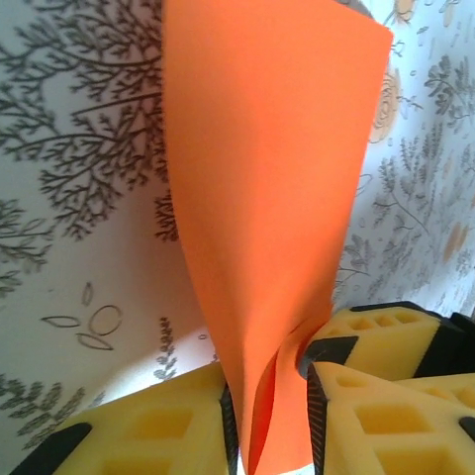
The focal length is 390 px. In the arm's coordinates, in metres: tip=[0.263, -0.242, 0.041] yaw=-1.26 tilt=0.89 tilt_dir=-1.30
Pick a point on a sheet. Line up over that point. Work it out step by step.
Sheet: at (264, 168)
Going straight down, the gripper lands at: (250, 363)
Offset right in the image ≈ 0.015 m
Offset up in the image ≈ 0.047 m
Image right, in the arm's axes = (cos(yaw), sin(yaw)) = (cos(-1.26), sin(-1.26)) = (0.306, -0.952)
Image up, in the arm's axes = (-sin(yaw), cos(yaw)) = (0.952, 0.306)
Move = offset right · image right + offset up · image up = 0.015 · (0.306, -0.952) + 0.047 · (0.952, 0.306) = (0.049, 0.000) m
New position = tip + move = (0.263, -0.242) + (0.049, 0.000) = (0.312, -0.242) m
Distance to move = √(0.049² + 0.000²) = 0.049 m
Lined up already (within 0.02 m)? 0.049 ≥ 0.02, so no
